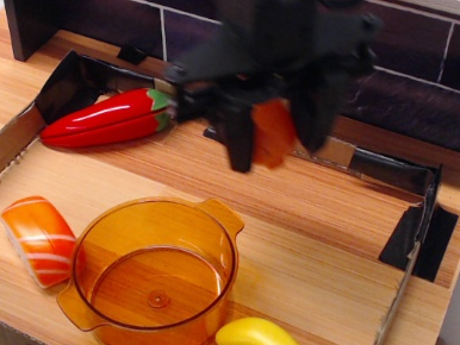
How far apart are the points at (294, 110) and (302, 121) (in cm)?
0.9
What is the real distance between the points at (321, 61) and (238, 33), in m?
0.041
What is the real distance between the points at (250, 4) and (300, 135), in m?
0.098
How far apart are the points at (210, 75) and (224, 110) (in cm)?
1.8
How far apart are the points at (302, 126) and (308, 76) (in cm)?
3.9
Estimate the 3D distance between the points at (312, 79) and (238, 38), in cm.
4.1
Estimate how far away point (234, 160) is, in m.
0.345
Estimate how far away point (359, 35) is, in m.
0.325
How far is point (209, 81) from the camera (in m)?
0.324
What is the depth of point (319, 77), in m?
0.333
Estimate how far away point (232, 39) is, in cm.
32.4
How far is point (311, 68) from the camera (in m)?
0.338
